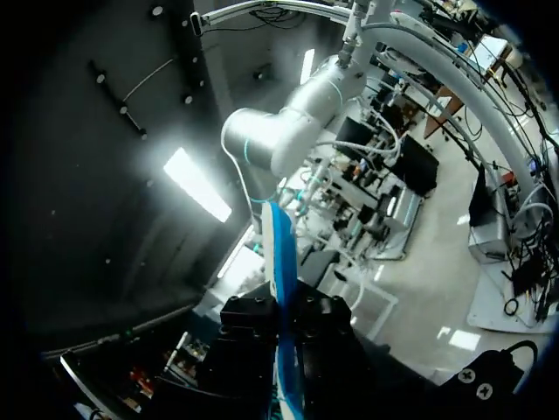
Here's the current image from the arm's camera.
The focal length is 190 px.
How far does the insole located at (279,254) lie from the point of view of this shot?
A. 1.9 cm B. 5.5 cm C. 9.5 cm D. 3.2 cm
C.
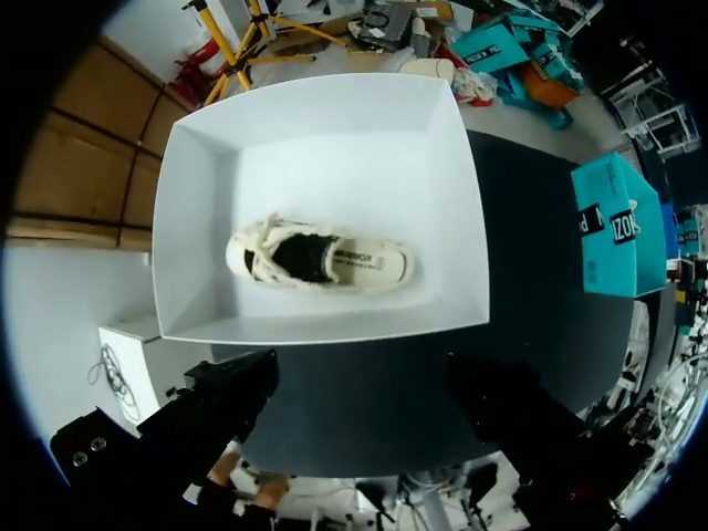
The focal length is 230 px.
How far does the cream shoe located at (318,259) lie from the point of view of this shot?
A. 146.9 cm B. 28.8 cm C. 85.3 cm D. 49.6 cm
B.
